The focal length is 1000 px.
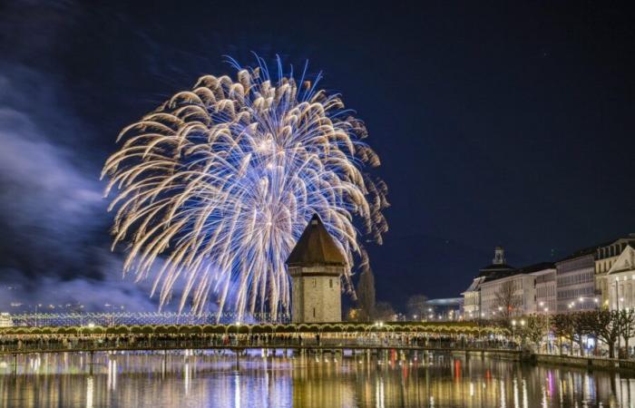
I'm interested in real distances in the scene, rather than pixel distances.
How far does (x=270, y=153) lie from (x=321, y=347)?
64.5 ft

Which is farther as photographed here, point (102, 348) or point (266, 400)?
point (102, 348)

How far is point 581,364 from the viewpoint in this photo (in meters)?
67.8

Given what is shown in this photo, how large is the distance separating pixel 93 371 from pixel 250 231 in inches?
642

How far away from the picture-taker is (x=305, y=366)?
73.8 meters

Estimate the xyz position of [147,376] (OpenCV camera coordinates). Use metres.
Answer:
(-11.17, 11.34, 65.38)

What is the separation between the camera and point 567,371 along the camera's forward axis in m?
65.8

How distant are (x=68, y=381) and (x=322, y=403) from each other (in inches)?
871

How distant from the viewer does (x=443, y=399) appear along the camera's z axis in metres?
47.6

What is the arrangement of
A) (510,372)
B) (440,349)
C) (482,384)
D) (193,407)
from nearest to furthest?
(193,407)
(482,384)
(510,372)
(440,349)

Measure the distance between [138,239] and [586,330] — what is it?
115ft

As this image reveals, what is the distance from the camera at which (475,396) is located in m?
48.8

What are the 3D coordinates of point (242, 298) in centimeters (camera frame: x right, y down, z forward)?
(-495, 626, 6581)

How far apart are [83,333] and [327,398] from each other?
34992mm

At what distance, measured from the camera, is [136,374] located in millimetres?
67375

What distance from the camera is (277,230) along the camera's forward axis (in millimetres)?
70562

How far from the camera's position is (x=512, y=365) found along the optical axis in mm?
74312

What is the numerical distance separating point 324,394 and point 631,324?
36371 millimetres

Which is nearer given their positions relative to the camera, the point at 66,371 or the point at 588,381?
the point at 588,381

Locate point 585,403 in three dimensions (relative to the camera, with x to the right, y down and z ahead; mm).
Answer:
(12189, 9054, 45281)

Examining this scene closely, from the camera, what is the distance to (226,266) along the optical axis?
65750mm

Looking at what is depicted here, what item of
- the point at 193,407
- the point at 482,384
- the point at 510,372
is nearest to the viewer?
the point at 193,407

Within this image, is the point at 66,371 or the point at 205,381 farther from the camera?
the point at 66,371
